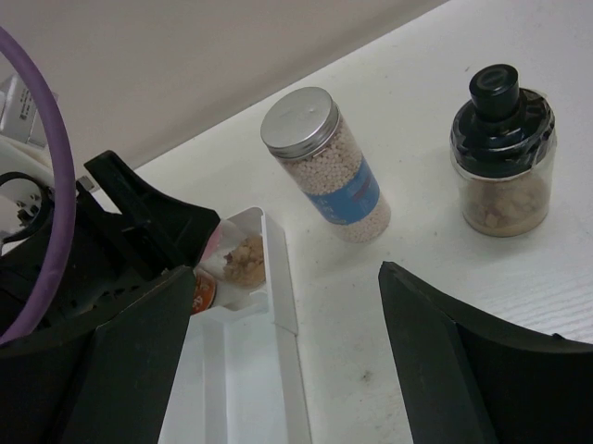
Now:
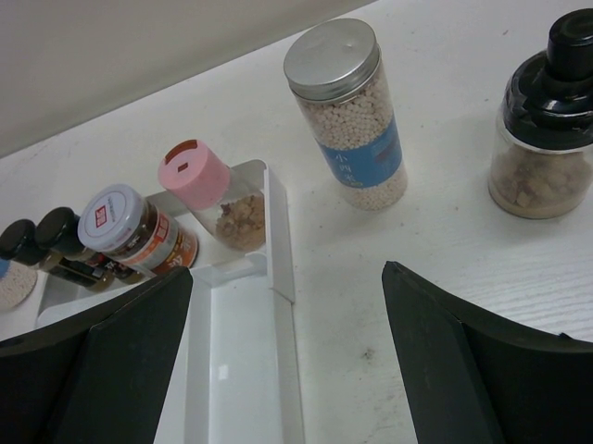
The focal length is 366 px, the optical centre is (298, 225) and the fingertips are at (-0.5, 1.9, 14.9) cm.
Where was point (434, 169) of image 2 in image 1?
[413, 200]
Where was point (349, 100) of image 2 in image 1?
[318, 154]
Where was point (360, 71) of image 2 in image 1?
[323, 129]
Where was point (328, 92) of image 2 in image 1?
[300, 149]
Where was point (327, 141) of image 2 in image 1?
[307, 189]
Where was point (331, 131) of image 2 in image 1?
[308, 181]
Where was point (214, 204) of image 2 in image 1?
[215, 253]
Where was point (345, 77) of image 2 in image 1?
[311, 136]
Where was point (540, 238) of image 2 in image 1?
[512, 254]
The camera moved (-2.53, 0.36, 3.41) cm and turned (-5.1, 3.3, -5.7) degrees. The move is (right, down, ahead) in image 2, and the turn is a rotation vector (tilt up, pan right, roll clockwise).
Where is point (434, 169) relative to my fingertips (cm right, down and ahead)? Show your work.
Same point in image 1: (413, 200)
Lens distortion: small
Without the rotation = (413, 200) rotated by (5.1, -3.3, 5.7) degrees = (395, 178)
Parallax in x = 395 - 434 = -39 px
Pixels from centre = 395 - 298 = 97 px
Depth = (focal length × move right - pixels from centre × move ahead) / parallax = (366 × (-2.53) - 97 × 3.41) / (-39) = (-925.98 - 330.77) / (-39) = -1256.75 / (-39) = 32.2 cm
Right of the camera = (x - centre x) × depth / focal length = (434 - 298) × 32.2 / 366 = 12.0 cm
Down from the camera = (y - centre y) × depth / focal length = (169 - 225) × 32.2 / 366 = -4.9 cm
Offset = (right, down, depth) - fingertips = (12.0, -4.9, 32.2) - (-0.5, 1.9, 14.9) = (12.5, -6.8, 17.3) cm
Would the fingertips close on that exact spot? no
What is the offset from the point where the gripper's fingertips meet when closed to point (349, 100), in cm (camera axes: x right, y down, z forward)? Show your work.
Same point in image 1: (318, 154)
Lens distortion: small
Without the rotation = (318, 154) rotated by (5.1, -3.3, 5.7) degrees = (306, 121)
Parallax in x = 306 - 349 = -43 px
Pixels from centre = 306 - 298 = 8 px
Depth = (focal length × move right - pixels from centre × move ahead) / parallax = (366 × (-2.53) - 8 × 3.41) / (-43) = (-925.98 - 27.28) / (-43) = -953.26 / (-43) = 22.2 cm
Right of the camera = (x - centre x) × depth / focal length = (349 - 298) × 22.2 / 366 = 3.1 cm
Down from the camera = (y - centre y) × depth / focal length = (100 - 225) × 22.2 / 366 = -7.6 cm
Offset = (right, down, depth) - fingertips = (3.1, -7.6, 22.2) - (-0.5, 1.9, 14.9) = (3.6, -9.5, 7.3) cm
Would the fingertips close on that exact spot? no
